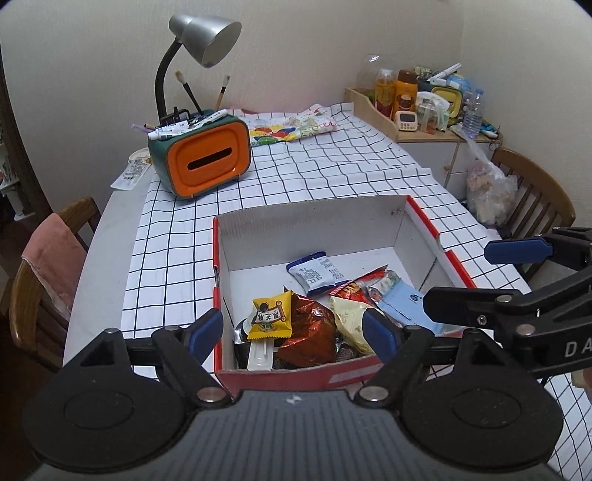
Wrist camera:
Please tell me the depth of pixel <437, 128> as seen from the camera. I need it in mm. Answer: 826 millimetres
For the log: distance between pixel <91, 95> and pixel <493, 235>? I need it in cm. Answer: 150.0 centimetres
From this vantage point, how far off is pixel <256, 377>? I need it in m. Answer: 0.208 metres
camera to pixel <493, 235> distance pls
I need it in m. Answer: 0.826 metres
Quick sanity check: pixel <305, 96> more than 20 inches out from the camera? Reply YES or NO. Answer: YES
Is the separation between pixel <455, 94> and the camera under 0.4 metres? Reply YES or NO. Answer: NO
